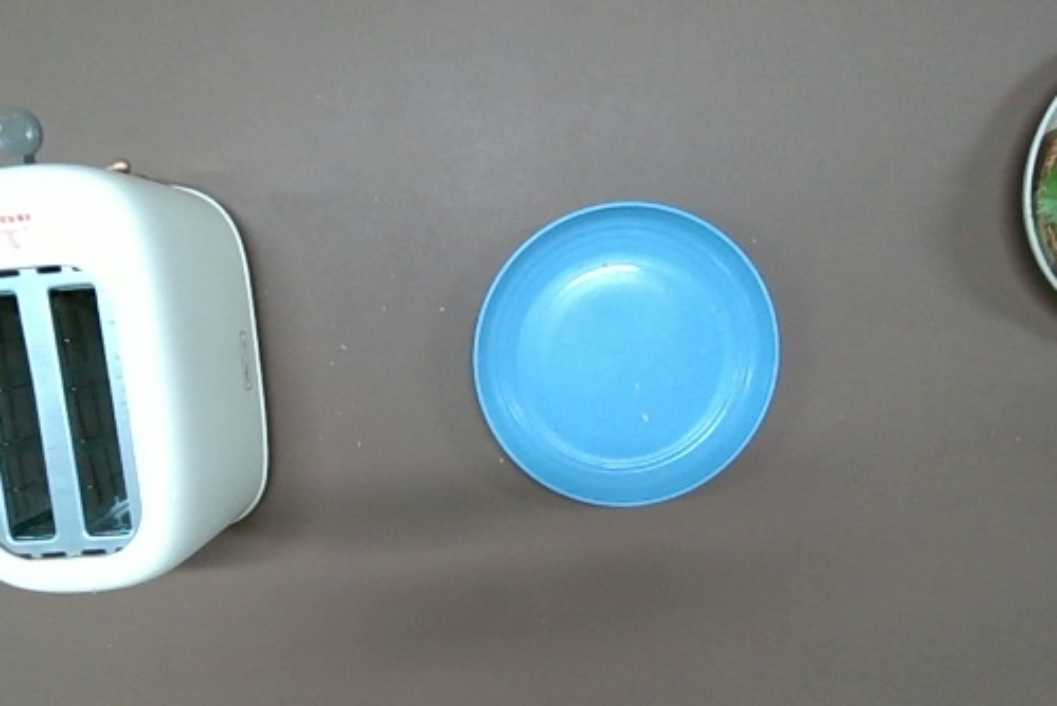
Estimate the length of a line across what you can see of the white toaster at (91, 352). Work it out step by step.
True span ≈ 21.3 cm
Edges: (63, 166), (127, 583)
Apparent span = √((127 - 63)² + (583 - 166)²) = 422 px
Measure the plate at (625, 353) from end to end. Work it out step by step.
True span ≈ 19.8 cm
Edges: (625, 202), (625, 505)
Apparent span = 505 - 202 = 303 px
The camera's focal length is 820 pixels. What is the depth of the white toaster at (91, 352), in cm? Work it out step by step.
Depth = focal length × true span / apparent span = 820 × 21.3 / 422 = 41.4 cm
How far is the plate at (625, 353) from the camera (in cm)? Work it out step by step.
Depth = focal length × true span / apparent span = 820 × 19.8 / 303 = 53.6 cm
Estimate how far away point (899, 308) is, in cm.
54.3
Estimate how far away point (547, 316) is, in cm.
54.7
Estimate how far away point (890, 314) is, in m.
0.544
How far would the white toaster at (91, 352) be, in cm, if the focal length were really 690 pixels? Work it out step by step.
Depth = focal length × true span / apparent span = 690 × 21.3 / 422 = 34.8 cm
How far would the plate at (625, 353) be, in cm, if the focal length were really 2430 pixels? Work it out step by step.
Depth = focal length × true span / apparent span = 2430 × 19.8 / 303 = 158.8 cm
